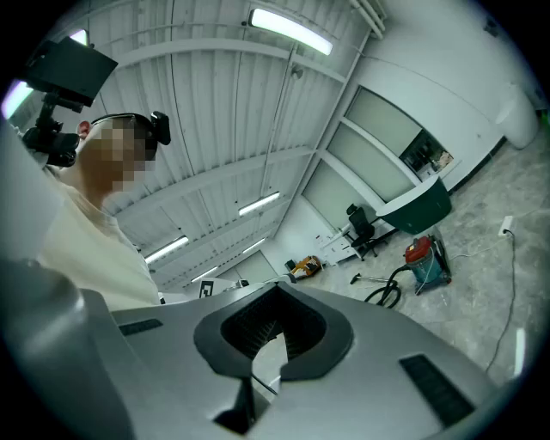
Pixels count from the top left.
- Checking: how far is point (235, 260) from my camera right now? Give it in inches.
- The depth is 224.9 inches.
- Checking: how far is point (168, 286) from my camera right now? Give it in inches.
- The depth is 155.0 inches.
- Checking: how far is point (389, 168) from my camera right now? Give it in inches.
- The depth is 79.4 inches.
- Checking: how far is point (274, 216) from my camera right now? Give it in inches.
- The depth is 215.6 inches.
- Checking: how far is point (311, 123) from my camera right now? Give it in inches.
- The depth is 93.2 inches.
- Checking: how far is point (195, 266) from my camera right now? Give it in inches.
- The depth is 175.3 inches.
